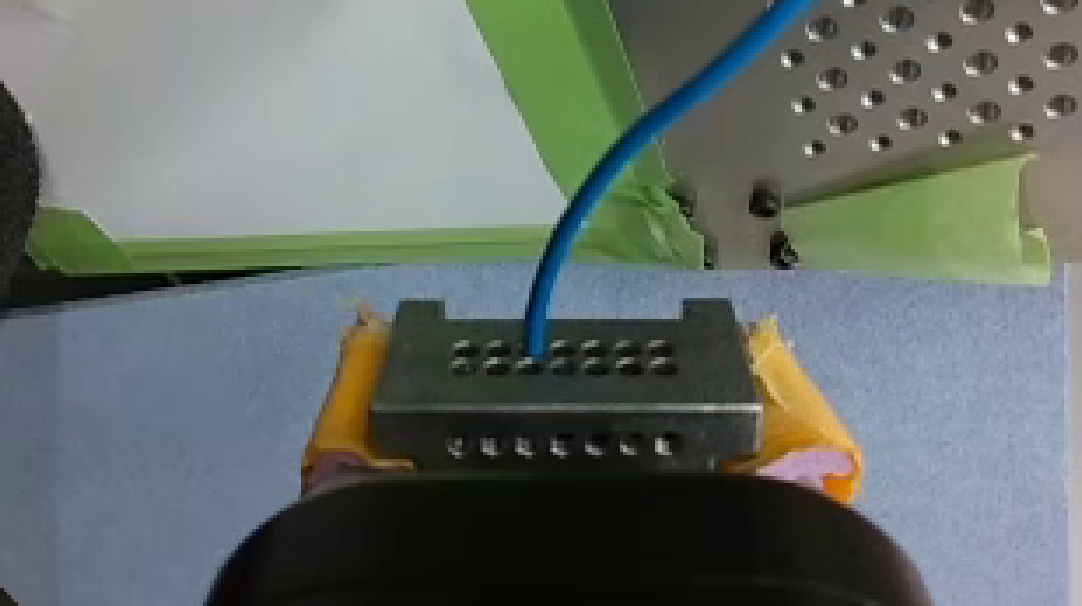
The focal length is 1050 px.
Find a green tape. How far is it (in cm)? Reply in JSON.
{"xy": [933, 225], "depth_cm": 34.3}
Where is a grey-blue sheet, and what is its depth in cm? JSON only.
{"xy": [113, 457], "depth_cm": 58.8}
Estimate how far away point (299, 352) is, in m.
0.518
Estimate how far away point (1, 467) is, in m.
0.610
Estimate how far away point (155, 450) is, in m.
0.579
